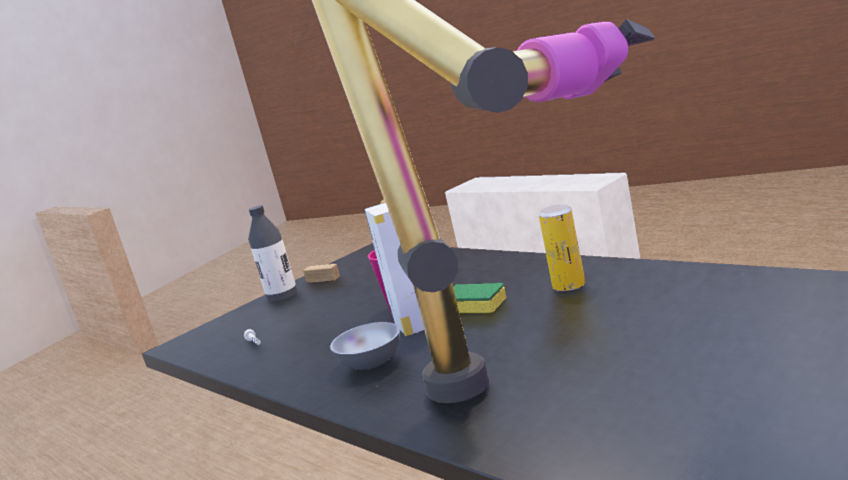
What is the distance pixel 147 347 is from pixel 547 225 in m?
3.31

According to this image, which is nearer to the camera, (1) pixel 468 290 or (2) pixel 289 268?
(1) pixel 468 290

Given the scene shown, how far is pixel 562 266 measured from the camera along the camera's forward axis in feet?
3.85

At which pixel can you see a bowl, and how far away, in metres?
[364,342], 1.143 metres

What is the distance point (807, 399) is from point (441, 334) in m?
0.41

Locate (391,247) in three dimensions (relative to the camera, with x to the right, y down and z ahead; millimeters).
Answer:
(-50, 11, 1135)

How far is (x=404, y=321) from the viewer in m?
1.17

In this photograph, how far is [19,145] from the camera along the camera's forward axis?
14.420 ft

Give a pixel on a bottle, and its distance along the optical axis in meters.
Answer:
(270,256), 1.480 meters

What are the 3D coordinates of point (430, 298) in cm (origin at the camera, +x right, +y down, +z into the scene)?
(0.8, 7.1, 90.6)

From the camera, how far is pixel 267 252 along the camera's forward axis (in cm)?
147.7

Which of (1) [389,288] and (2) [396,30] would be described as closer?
(2) [396,30]

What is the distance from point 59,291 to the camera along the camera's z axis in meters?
4.55

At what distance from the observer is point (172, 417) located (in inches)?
121.63

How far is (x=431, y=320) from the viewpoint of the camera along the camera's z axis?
3.004ft

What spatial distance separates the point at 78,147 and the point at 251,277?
1357mm

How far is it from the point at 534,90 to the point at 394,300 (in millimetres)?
489

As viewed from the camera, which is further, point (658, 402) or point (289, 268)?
point (289, 268)

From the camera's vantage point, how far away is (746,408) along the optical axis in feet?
2.54
